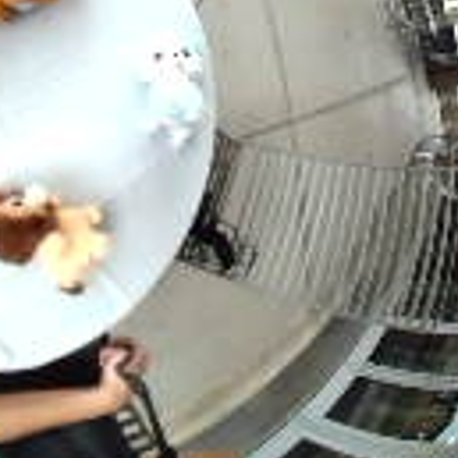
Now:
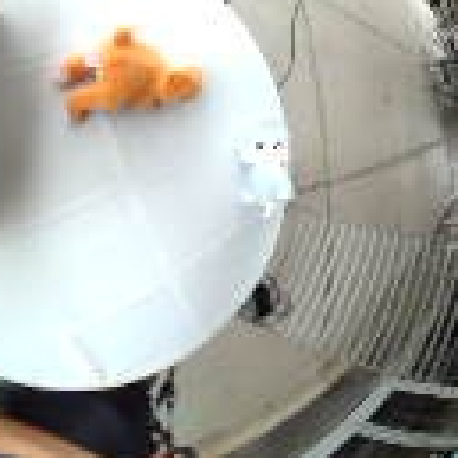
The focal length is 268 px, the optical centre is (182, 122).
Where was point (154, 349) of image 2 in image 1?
[66, 316]
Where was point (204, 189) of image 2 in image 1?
[90, 115]
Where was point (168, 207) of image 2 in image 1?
[43, 140]
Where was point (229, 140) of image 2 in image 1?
[117, 53]
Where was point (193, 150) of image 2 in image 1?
[71, 67]
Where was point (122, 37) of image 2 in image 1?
out of view
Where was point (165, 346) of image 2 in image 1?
[75, 316]
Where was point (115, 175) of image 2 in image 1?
out of view
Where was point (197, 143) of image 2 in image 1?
[75, 58]
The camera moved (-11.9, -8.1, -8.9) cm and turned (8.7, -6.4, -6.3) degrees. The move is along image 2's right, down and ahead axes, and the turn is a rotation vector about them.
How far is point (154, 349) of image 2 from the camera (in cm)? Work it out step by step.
In image 1: (66, 316)
Lens distortion: too large to triangulate
Depth ≈ 36.0 cm
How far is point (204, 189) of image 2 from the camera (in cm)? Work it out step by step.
In image 1: (90, 115)
Lens distortion: small
Without the rotation = (90, 115) rotated by (-8.7, 6.4, 6.3) degrees = (121, 147)
Disparity in x = 121 − 204 = -83 px
Pixels from centre = 121 − 182 = -61 px
Depth = (focal length × move right − pixels from centre × move ahead) / disparity = (268 × (-11.9) − (-61) × (-8.9)) / (-83) = (-3189.2 − 542.9) / (-83) = -3732.1 / (-83) = 45.0 cm
